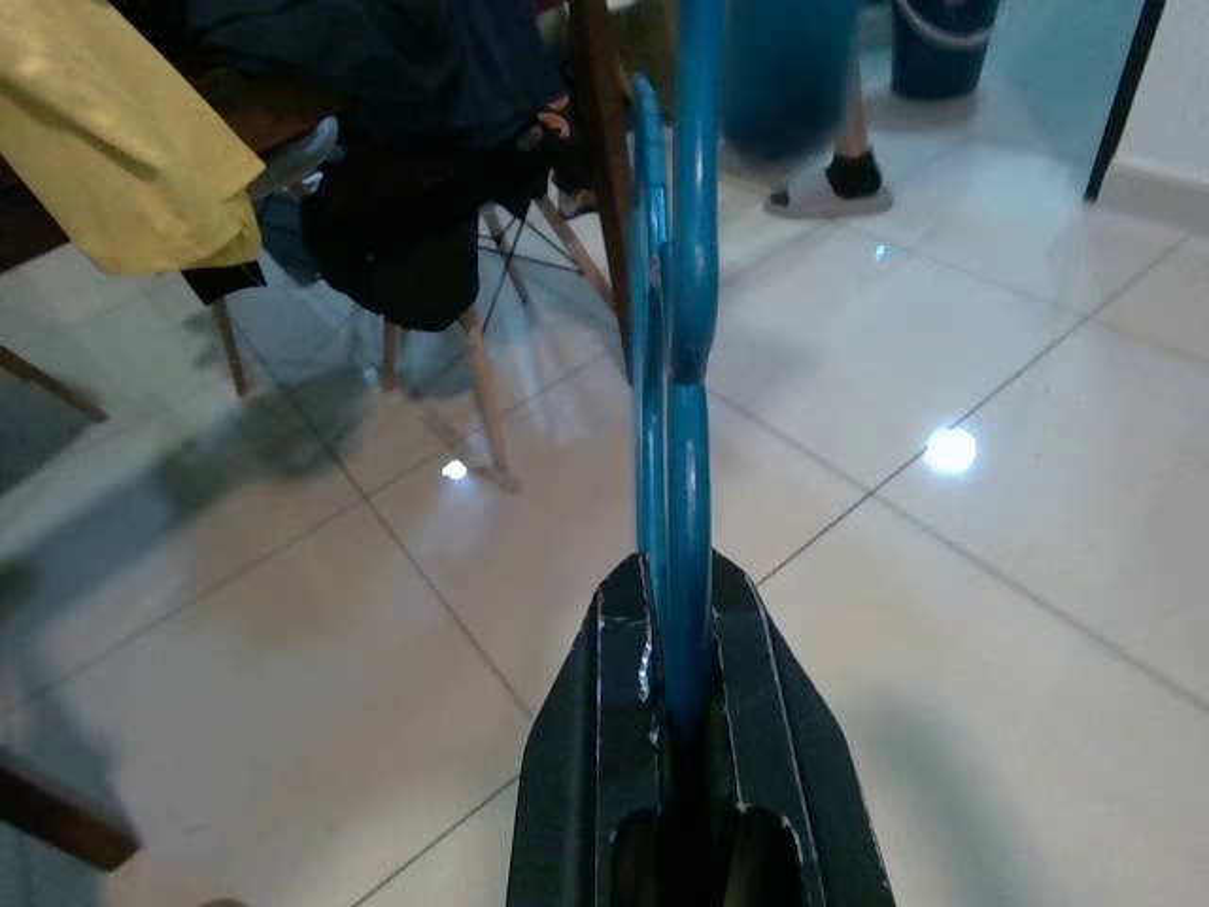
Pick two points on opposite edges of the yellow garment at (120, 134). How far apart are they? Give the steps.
Actual span ≈ 12.3 cm
Edge pixels: (45, 205), (180, 78)
Apparent span = √((180 − 45)² + (205 − 78)²) = 185 px
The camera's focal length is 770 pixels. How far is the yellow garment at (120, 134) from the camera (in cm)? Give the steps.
Depth = focal length × actual span ÷ apparent span = 770 × 12.3 ÷ 185 = 51.2 cm
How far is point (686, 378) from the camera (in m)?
0.077
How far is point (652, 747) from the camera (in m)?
0.070
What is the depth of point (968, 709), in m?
0.792
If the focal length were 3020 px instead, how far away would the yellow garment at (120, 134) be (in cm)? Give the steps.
Depth = focal length × actual span ÷ apparent span = 3020 × 12.3 ÷ 185 = 200.8 cm
